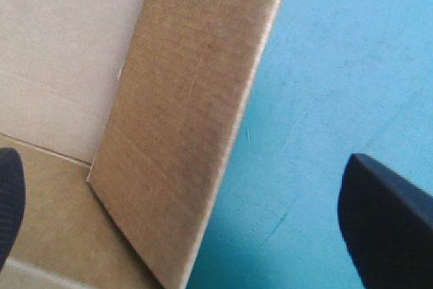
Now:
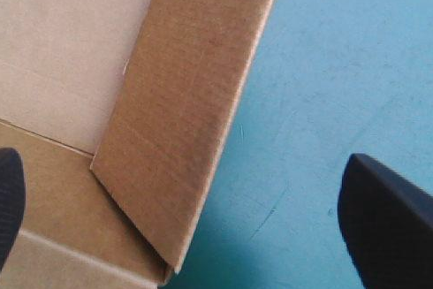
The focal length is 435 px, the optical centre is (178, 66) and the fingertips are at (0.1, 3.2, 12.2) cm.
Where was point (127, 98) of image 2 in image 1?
[123, 106]
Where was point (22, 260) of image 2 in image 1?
[9, 288]
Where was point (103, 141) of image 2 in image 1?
[100, 152]
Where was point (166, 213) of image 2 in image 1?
[165, 237]
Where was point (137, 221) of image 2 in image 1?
[135, 243]
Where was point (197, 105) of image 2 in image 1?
[196, 119]
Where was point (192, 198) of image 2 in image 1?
[192, 222]
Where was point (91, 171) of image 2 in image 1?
[88, 183]
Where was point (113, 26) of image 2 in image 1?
[105, 24]
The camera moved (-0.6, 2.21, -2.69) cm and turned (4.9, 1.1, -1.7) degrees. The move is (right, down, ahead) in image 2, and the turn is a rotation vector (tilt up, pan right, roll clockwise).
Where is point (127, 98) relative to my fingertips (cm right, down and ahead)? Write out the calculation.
Same point in image 1: (123, 106)
Lens distortion: small
Without the rotation = (123, 106) rotated by (-4.9, -1.1, 1.7) degrees = (112, 142)
Shift in y = 142 − 98 = 44 px
Pixels from centre = 142 − 66 = 76 px
Depth = (focal length × move down − pixels from centre × move ahead) / shift = (435 × 2.21 − 76 × (-2.69)) / 44 = (961.35 − (-204.44)) / 44 = 1165.79 / 44 = 26.5 cm
Right of the camera = (x − centre x) × depth / focal length = (127 − 178) × 26.5 / 435 = -3.1 cm
Down from the camera = (y − centre y) × depth / focal length = (98 − 66) × 26.5 / 435 = 1.9 cm
Offset = (right, down, depth) − fingertips = (-3.1, 1.9, 26.5) − (0.1, 3.2, 12.2) = (-3.2, -1.3, 14.3) cm
Between the fingers? no
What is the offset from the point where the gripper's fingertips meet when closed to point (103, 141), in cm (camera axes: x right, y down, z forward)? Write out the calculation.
Same point in image 1: (100, 152)
Lens distortion: small
Without the rotation = (100, 152) rotated by (-4.9, -1.1, 1.7) degrees = (86, 189)
Shift in y = 189 − 141 = 48 px
Pixels from centre = 189 − 66 = 123 px
Depth = (focal length × move down − pixels from centre × move ahead) / shift = (435 × 2.21 − 123 × (-2.69)) / 48 = (961.35 − (-330.87)) / 48 = 1292.22 / 48 = 26.9 cm
Right of the camera = (x − centre x) × depth / focal length = (103 − 178) × 26.9 / 435 = -4.6 cm
Down from the camera = (y − centre y) × depth / focal length = (141 − 66) × 26.9 / 435 = 4.6 cm
Offset = (right, down, depth) − fingertips = (-4.6, 4.6, 26.9) − (0.1, 3.2, 12.2) = (-4.7, 1.4, 14.7) cm
Between the fingers? no
